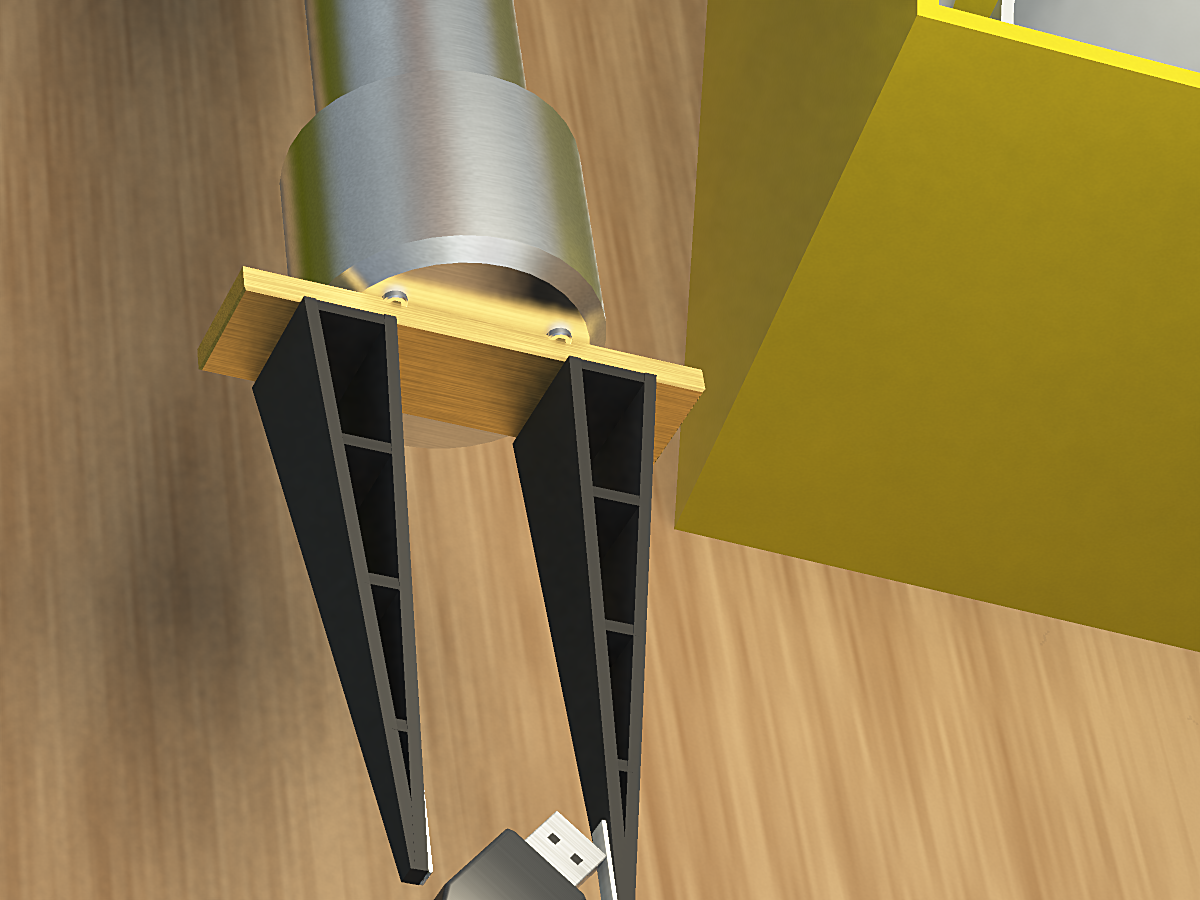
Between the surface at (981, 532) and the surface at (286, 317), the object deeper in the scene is the surface at (981, 532).
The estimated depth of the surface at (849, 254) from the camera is 86.2 cm.
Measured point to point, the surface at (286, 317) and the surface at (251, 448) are 17.4 cm apart.
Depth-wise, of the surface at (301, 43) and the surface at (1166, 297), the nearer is the surface at (1166, 297).
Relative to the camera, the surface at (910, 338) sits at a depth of 88.0 cm.
